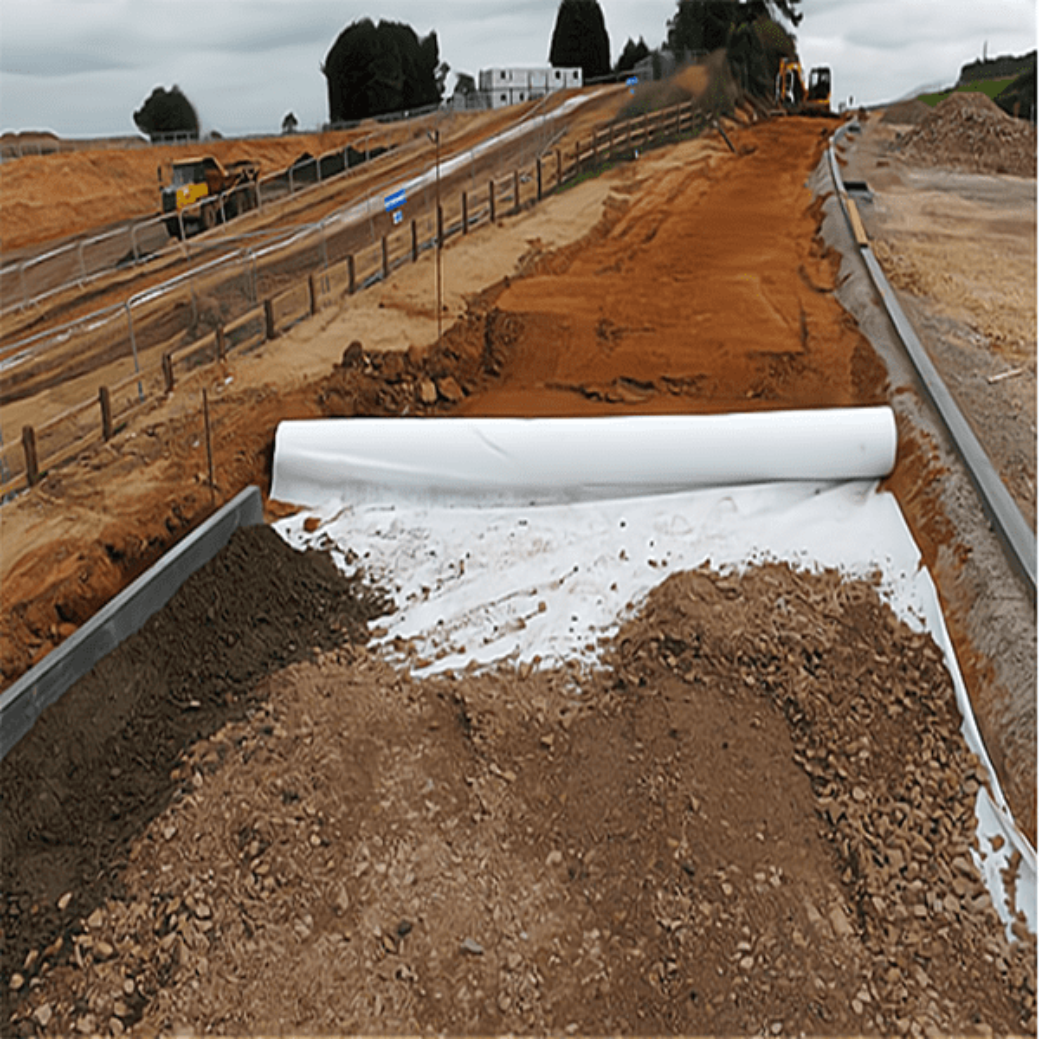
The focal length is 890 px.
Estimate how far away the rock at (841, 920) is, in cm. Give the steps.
Edge pixels: (833, 906), (846, 937)
Real size ~ 18.1 cm
Size in pixels = sqrt((846 - 833)**2 + (937 - 906)**2) = 34 px
Distance from the camera = focal length * real size / size in pixels = 890 * 18.1 / 34 = 473.8 cm
